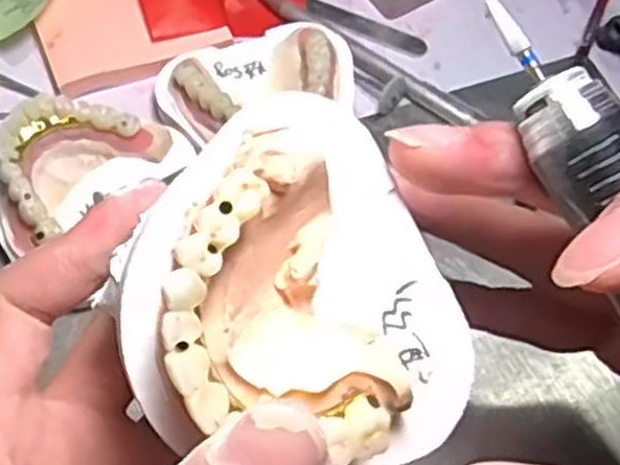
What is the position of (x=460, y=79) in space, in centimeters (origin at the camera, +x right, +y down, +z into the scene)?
(6.3, -6.5, 34.9)

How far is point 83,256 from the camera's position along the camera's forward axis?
0.179 metres

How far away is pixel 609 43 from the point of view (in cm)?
36.4

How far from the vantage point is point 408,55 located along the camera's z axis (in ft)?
1.162

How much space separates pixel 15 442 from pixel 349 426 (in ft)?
0.229

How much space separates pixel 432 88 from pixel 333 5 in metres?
0.063

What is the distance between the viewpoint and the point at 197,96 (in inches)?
11.71

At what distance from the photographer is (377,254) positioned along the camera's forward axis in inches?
6.74

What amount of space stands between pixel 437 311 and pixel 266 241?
0.144 ft

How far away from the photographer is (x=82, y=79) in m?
0.318

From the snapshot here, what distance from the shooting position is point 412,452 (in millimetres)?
173

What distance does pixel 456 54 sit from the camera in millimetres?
354

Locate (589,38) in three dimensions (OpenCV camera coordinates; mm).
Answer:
(123, -86, 367)

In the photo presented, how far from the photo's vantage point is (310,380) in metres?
0.156

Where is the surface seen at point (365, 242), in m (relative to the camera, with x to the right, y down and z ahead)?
(0.011, 0.002, 0.170)

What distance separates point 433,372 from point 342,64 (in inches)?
7.11
